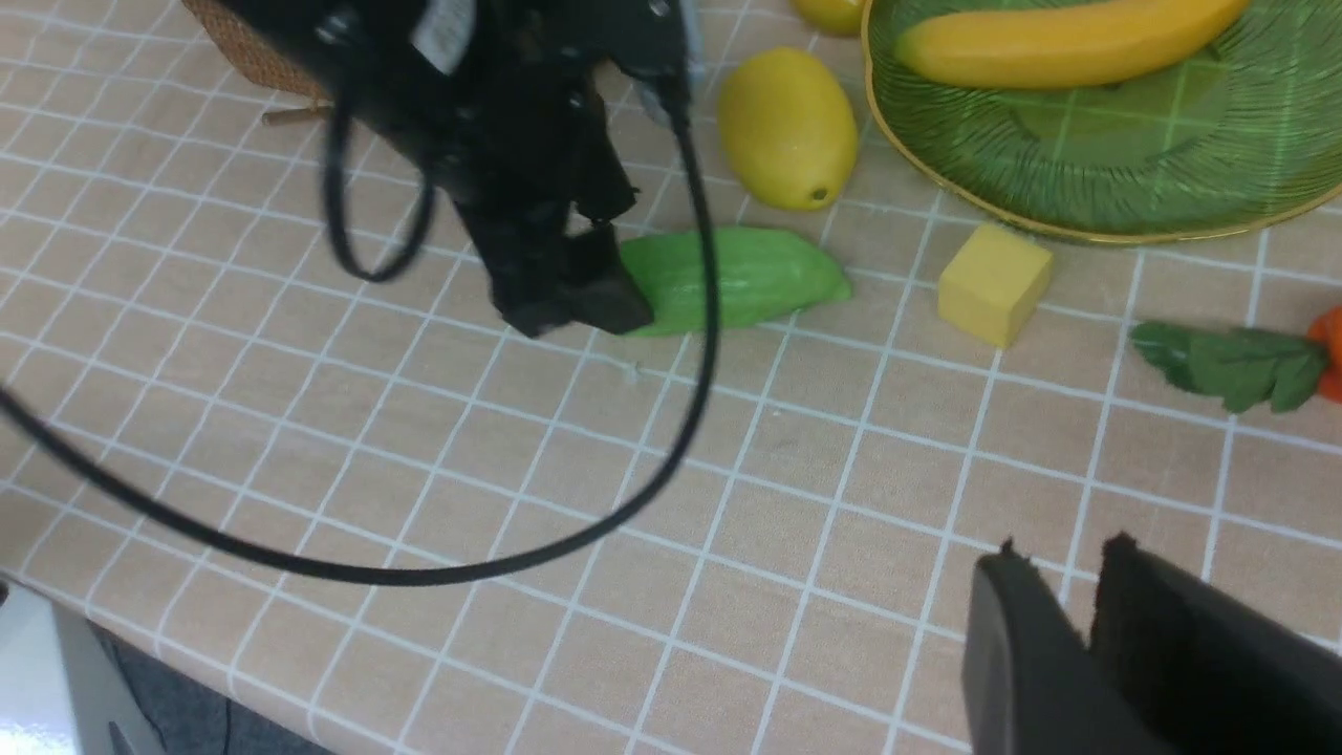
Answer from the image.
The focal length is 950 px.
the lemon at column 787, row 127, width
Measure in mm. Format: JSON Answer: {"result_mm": 65}
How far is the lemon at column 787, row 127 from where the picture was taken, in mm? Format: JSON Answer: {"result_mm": 450}
